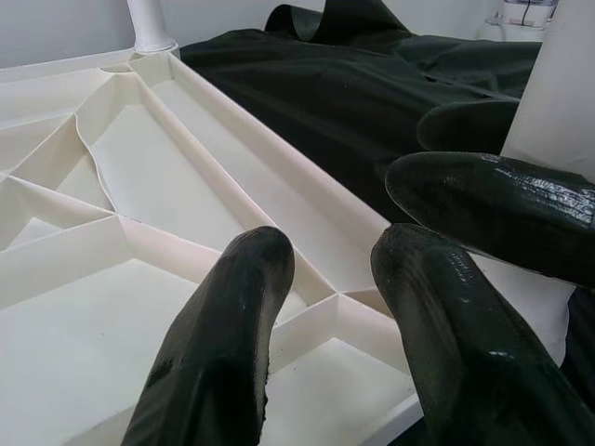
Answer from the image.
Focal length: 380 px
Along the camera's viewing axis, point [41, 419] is 0.116 meters out.
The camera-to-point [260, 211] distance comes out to 0.170 meters.
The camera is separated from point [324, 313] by 0.124 meters.
